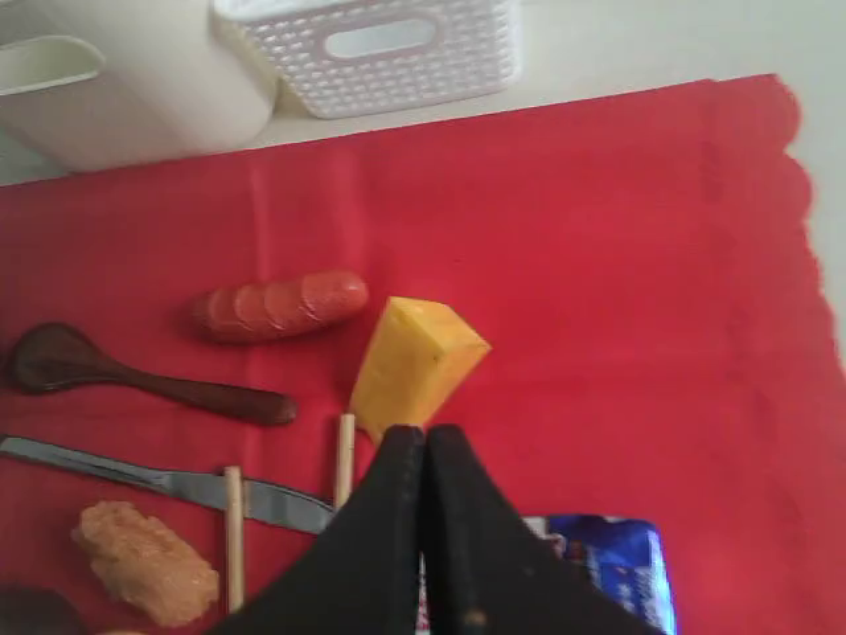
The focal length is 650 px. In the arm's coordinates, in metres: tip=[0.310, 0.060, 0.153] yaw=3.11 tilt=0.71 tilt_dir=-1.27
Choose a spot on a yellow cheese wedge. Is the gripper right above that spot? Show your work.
Yellow cheese wedge: at (424, 349)
Spot straight below the gripper: (516, 486)
Error right in the picture: about -0.032 m
Error up in the picture: about 0.052 m
Picture right, in the arm's axes = (cos(yaw), sin(yaw)) = (cos(3.11), sin(3.11)) = (-1.000, 0.032)
Picture up, in the arm's axes = (-sin(yaw), cos(yaw)) = (-0.032, -1.000)
Move = error right * picture right + error up * picture up = -0.032 * (-1.000, 0.032) + 0.052 * (-0.032, -1.000) = (0.030, -0.053) m
Goal = tip + move = (0.310, 0.060) + (0.030, -0.053) = (0.340, 0.007) m
Length of the move = sqrt(0.030^2 + (-0.053)^2) = 0.061 m
Lined up (within 0.02 m)? 0.061 >= 0.02, so no
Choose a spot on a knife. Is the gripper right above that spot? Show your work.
Knife: at (280, 506)
Spot straight below the gripper: (516, 486)
Error right in the picture: about -0.107 m
Error up in the picture: about -0.009 m
Picture right, in the arm's axes = (cos(yaw), sin(yaw)) = (cos(3.11), sin(3.11)) = (-1.000, 0.032)
Picture up, in the arm's axes = (-sin(yaw), cos(yaw)) = (-0.032, -1.000)
Move = error right * picture right + error up * picture up = -0.107 * (-1.000, 0.032) + (-0.009) * (-0.032, -1.000) = (0.107, 0.006) m
Goal = tip + move = (0.310, 0.060) + (0.107, 0.006) = (0.417, 0.066) m
Length of the move = sqrt(0.107^2 + 0.006^2) = 0.107 m
Lined up (within 0.02 m)? 0.107 >= 0.02, so no
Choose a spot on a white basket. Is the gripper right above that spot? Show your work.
White basket: at (353, 58)
Spot straight below the gripper: (516, 486)
Error right in the picture: about -0.070 m
Error up in the picture: about 0.201 m
Picture right, in the arm's axes = (cos(yaw), sin(yaw)) = (cos(3.11), sin(3.11)) = (-1.000, 0.032)
Picture up, in the arm's axes = (-sin(yaw), cos(yaw)) = (-0.032, -1.000)
Move = error right * picture right + error up * picture up = -0.070 * (-1.000, 0.032) + 0.201 * (-0.032, -1.000) = (0.064, -0.203) m
Goal = tip + move = (0.310, 0.060) + (0.064, -0.203) = (0.374, -0.143) m
Length of the move = sqrt(0.064^2 + (-0.203)^2) = 0.213 m
Lined up (within 0.02 m)? 0.213 >= 0.02, so no
